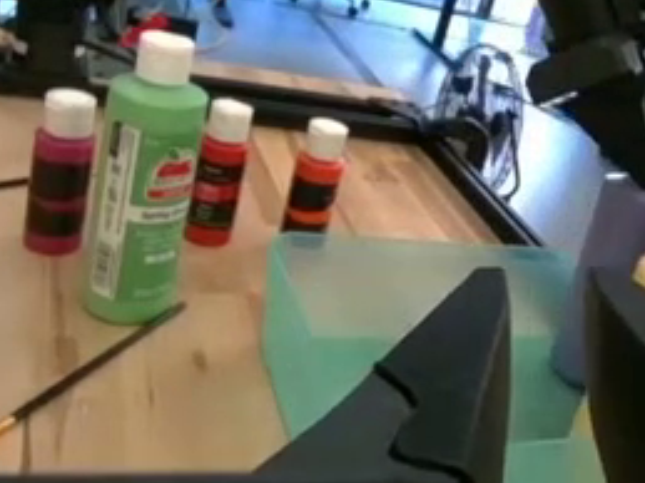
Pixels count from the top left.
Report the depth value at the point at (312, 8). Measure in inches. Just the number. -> 189.1
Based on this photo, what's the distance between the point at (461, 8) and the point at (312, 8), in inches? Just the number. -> 37.0
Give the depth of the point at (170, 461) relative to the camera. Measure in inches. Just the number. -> 16.1
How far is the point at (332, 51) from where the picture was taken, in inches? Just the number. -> 159.0
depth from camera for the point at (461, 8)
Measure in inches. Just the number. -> 194.9
